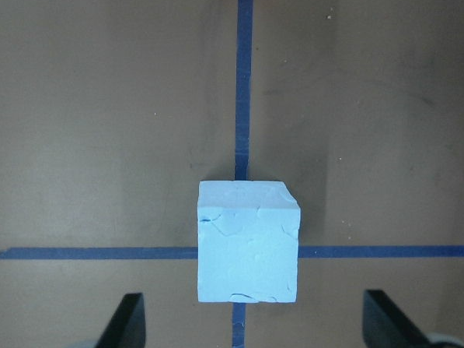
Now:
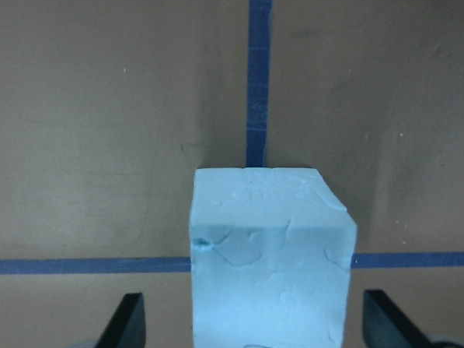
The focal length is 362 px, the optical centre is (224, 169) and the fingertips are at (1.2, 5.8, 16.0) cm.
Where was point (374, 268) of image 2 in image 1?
[329, 258]
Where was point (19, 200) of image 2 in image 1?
[74, 202]
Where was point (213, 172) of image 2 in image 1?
[212, 182]
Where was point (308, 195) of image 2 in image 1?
[274, 195]
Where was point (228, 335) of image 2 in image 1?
[221, 286]
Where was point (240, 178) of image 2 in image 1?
[230, 186]
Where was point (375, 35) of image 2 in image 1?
[318, 93]
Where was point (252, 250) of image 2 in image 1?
[236, 224]
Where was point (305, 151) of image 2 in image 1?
[275, 169]
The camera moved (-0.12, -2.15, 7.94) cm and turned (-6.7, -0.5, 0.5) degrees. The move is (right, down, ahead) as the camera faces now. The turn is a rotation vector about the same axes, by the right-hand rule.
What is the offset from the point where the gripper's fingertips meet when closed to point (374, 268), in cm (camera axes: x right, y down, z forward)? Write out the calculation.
In image 1: (329, 258)
Lens distortion: small
Corrected for the turn = (329, 258) rotated by (6.7, 0.5, -0.5) degrees = (331, 213)
Shift in y = 213 − 268 = -55 px
Pixels from centre = 213 − 169 = 44 px
Depth = (focal length × move down − pixels from centre × move ahead) ÷ shift = (362 × (-2.15) − 44 × 7.94) ÷ (-55) = (-778.3 − 349.36) ÷ (-55) = -1127.66 ÷ (-55) = 20.5 cm
Right of the camera = (x − centre x) × depth ÷ focal length = (374 − 224) × 20.5 ÷ 362 = 8.5 cm
Down from the camera = (y − centre y) × depth ÷ focal length = (268 − 169) × 20.5 ÷ 362 = 5.6 cm
From the fingertips = (right, down, depth) − fingertips = (8.5, 5.6, 20.5) − (1.2, 5.8, 16.0) = (7.3, -0.2, 4.5) cm
Between the fingers? no
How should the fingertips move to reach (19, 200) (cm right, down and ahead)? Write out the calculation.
In image 1: (74, 202)
Lens distortion: small
Corrected for the turn = (74, 202) rotated by (6.7, 0.5, -0.5) degrees = (78, 161)
Shift in x = 78 − 19 = 59 px
Pixels from centre = 78 − 224 = -146 px
Depth = (focal length × move right − pixels from centre × move ahead) ÷ shift = (362 × (-0.12) − (-146) × 7.94) ÷ 59 = (-43.44 − (-1159.24)) ÷ 59 = 1115.8 ÷ 59 = 18.9 cm
Right of the camera = (x − centre x) × depth ÷ focal length = (19 − 224) × 18.9 ÷ 362 = -10.7 cm
Down from the camera = (y − centre y) × depth ÷ focal length = (200 − 169) × 18.9 ÷ 362 = 1.6 cm
From the fingertips = (right, down, depth) − fingertips = (-10.7, 1.6, 18.9) − (1.2, 5.8, 16.0) = (-11.9, -4.2, 2.9) cm
Between the fingers? no
